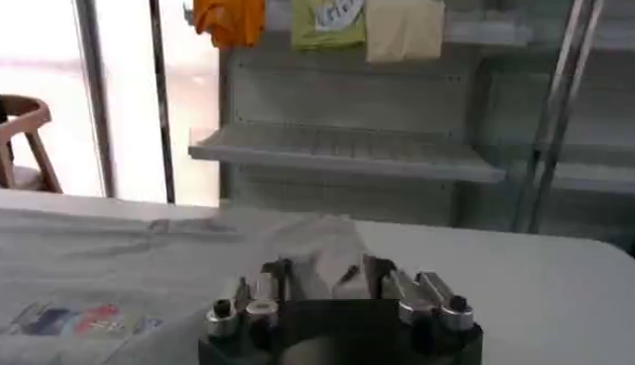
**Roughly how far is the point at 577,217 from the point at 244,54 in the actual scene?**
1.4 m

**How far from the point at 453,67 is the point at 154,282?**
1.2 m

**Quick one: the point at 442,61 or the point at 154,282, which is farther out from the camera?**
The point at 442,61

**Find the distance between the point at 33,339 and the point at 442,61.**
1.3 m

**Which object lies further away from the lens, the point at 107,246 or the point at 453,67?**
The point at 453,67

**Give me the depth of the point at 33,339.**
0.3 m

